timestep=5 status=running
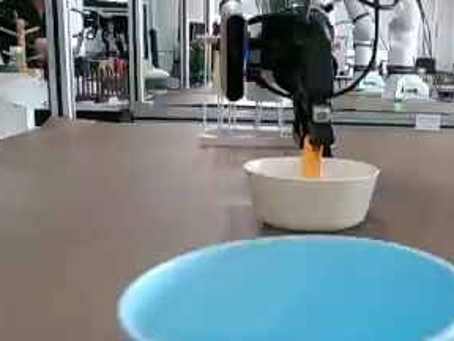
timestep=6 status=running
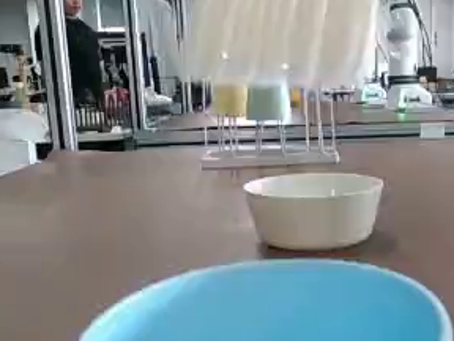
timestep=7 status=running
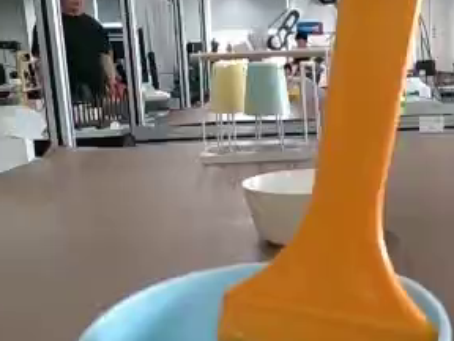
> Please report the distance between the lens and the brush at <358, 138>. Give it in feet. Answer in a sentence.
The distance between the lens and the brush at <358, 138> is 0.4 feet.
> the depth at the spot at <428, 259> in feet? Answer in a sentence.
Looking through the camera, the spot at <428, 259> is about 1.4 feet away.
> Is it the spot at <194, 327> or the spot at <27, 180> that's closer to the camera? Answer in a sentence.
Of the spot at <194, 327> and the spot at <27, 180>, the shallower in depth is the spot at <194, 327>.
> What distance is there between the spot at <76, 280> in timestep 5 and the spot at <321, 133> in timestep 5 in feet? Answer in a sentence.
distance from the spot at <76, 280> in timestep 5 to the spot at <321, 133> in timestep 5 is roughly 0.9 feet
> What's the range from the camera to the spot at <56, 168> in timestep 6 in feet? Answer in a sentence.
Relative to the camera, the spot at <56, 168> in timestep 6 sits at a depth of 3.7 feet.
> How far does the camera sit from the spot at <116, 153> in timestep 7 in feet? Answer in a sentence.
The estimated depth of the spot at <116, 153> in timestep 7 from the camera is 4.1 feet.
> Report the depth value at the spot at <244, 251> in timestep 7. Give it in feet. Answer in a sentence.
The estimated depth of the spot at <244, 251> in timestep 7 from the camera is 1.6 feet.
